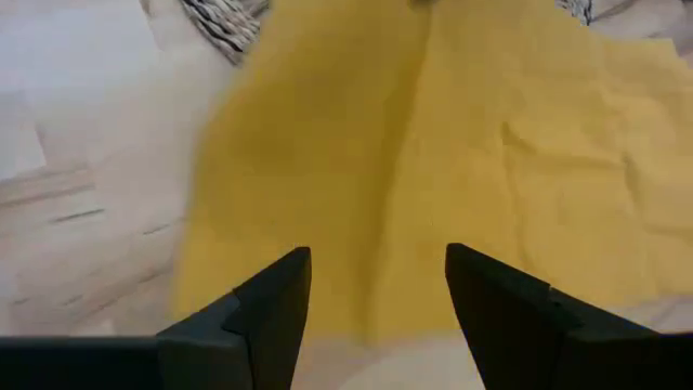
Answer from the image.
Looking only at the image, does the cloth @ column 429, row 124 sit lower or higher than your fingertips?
higher
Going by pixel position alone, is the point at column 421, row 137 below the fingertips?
no
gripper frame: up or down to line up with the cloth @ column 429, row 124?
up
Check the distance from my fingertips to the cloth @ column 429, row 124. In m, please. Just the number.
0.159
